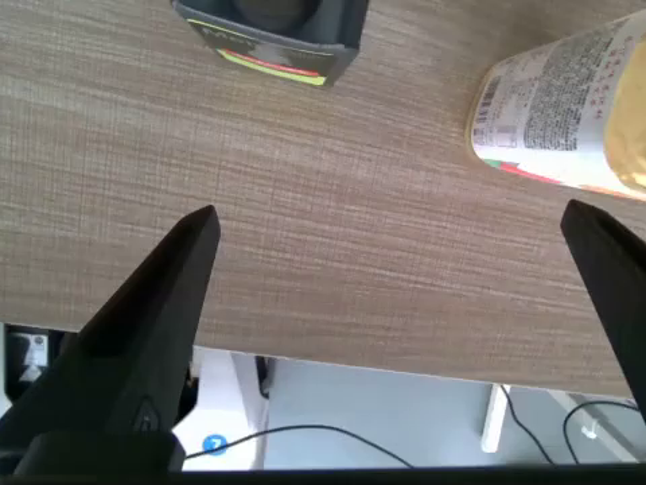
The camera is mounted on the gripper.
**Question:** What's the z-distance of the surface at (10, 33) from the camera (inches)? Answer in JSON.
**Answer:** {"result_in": 8.8}

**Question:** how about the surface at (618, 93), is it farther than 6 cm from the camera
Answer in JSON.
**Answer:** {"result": true}

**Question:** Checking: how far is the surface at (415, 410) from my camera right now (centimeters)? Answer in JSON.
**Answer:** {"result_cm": 114.4}

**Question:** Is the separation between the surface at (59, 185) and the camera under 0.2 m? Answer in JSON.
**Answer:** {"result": false}

